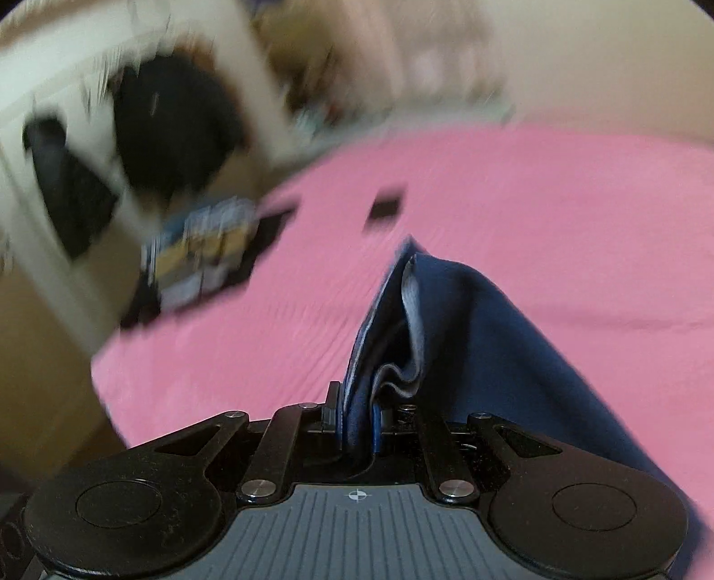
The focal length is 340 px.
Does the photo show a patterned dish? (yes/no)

No

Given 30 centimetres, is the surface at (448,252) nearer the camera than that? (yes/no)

No

